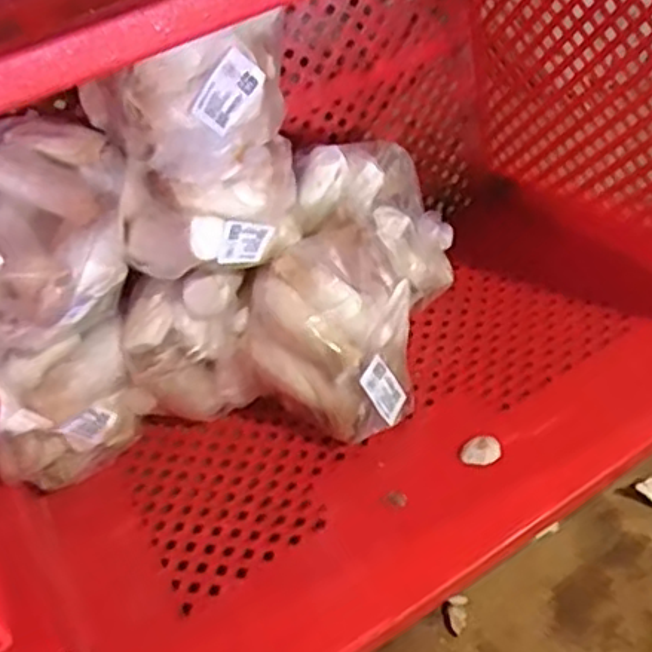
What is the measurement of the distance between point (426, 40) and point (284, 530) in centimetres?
41.6

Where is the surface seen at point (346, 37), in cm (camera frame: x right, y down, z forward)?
(1.7, -23.1, 65.8)

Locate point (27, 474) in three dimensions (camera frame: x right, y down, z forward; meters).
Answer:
(-0.207, 0.103, 0.591)

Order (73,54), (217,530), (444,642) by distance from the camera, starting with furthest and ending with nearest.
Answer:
(217,530), (444,642), (73,54)

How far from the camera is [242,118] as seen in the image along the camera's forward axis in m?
0.54

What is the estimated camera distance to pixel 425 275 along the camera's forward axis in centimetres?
70.2

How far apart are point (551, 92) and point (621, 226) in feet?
0.41

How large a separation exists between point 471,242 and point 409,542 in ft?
1.22

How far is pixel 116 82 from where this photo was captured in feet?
1.65

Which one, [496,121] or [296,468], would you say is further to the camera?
[496,121]

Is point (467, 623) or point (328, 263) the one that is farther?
point (328, 263)

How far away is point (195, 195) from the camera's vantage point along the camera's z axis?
56.3 cm

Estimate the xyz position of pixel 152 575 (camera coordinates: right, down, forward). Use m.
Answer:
(-0.121, 0.173, 0.593)

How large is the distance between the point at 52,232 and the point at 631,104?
424 millimetres

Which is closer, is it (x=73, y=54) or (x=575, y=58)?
(x=73, y=54)

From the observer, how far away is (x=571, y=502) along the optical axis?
1.909ft

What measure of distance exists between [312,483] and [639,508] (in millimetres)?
234

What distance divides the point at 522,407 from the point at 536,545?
10.8 centimetres

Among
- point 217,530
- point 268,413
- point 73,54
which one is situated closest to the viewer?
point 73,54

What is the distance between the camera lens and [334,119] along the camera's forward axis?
699mm

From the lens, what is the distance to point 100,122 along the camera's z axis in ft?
1.75

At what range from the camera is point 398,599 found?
54.5 cm

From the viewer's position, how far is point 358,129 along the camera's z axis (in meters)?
0.71
